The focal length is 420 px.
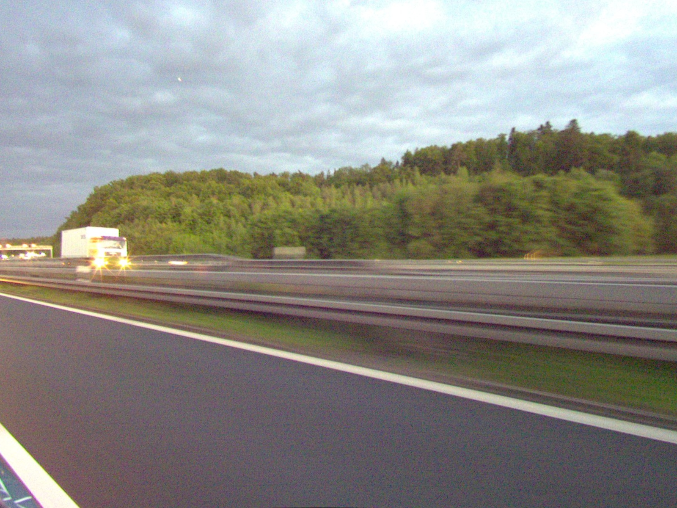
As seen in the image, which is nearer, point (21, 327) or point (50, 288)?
point (21, 327)

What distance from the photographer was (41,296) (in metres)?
16.6

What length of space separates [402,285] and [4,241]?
1061 inches

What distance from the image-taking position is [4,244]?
78.3ft

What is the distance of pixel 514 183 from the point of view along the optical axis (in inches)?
2859

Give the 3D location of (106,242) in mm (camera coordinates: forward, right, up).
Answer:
(36987, -20710, 1023)

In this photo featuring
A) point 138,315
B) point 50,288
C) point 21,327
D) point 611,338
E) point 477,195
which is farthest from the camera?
point 477,195

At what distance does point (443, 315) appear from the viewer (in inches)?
225

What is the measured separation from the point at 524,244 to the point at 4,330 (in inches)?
2847

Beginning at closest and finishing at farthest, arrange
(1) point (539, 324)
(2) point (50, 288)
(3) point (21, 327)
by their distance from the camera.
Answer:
1. (1) point (539, 324)
2. (3) point (21, 327)
3. (2) point (50, 288)

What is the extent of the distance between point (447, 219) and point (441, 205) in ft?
8.51

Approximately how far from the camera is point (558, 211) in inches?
2859

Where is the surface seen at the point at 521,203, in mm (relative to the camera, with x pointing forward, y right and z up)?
(71693, 30552, 8243)

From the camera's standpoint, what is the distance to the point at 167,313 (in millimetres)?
11017

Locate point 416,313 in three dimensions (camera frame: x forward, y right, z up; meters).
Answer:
(5.91, 1.09, -0.79)

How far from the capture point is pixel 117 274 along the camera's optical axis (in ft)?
42.2

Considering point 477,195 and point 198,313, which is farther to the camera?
point 477,195

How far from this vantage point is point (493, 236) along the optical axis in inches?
2821

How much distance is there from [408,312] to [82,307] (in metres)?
11.6

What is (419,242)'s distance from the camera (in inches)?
2960

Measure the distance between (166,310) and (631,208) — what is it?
9212 centimetres

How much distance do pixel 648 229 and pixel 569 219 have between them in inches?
816
